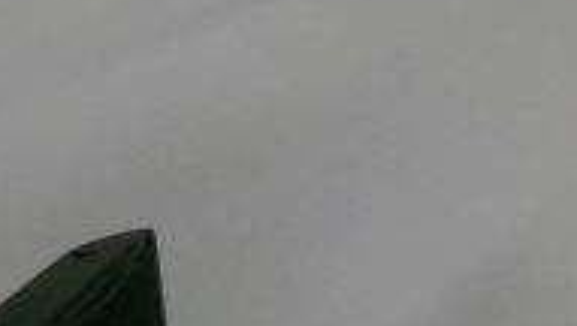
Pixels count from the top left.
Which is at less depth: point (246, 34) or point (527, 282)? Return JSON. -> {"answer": "point (527, 282)"}
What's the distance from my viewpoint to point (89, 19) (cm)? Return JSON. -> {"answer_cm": 20.7}
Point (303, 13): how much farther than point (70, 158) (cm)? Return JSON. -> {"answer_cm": 3.8}
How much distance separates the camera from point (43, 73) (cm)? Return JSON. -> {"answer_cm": 19.3}
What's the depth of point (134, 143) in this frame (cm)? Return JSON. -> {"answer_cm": 17.6}
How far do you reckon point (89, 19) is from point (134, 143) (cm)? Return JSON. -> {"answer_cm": 5.2}
